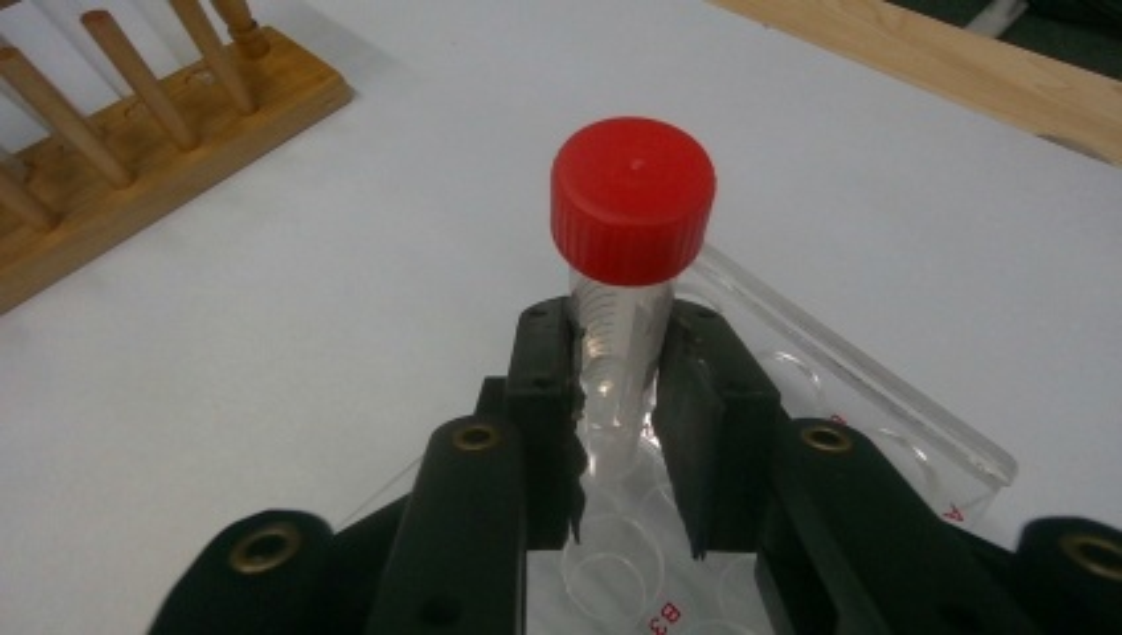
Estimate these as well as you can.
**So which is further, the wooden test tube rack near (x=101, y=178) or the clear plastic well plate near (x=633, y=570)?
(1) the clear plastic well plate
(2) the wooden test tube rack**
2

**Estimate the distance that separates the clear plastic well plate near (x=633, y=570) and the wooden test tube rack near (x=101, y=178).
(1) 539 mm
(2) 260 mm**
2

